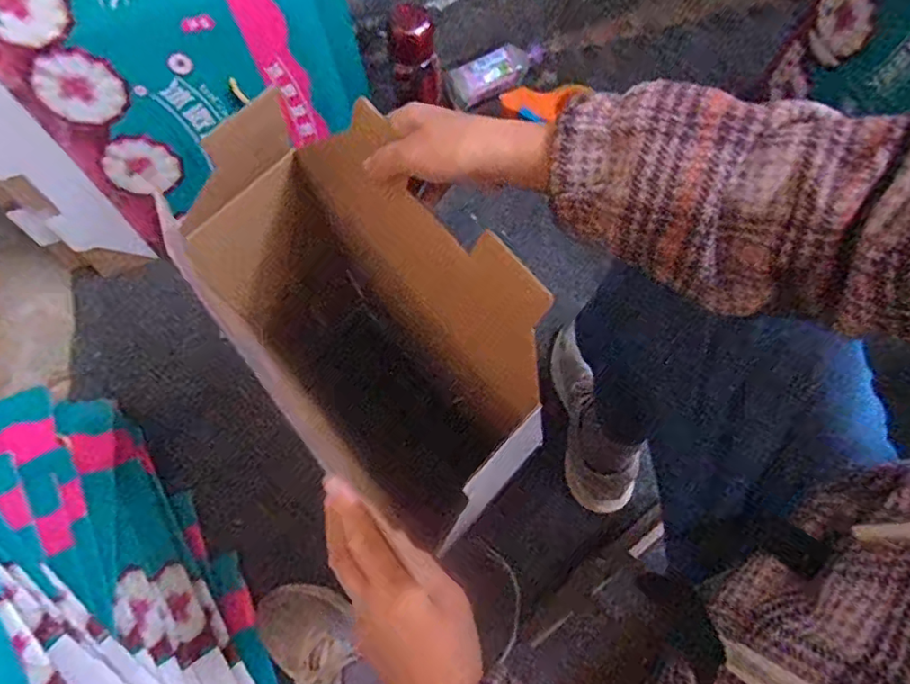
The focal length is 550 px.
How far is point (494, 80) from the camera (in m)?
0.877
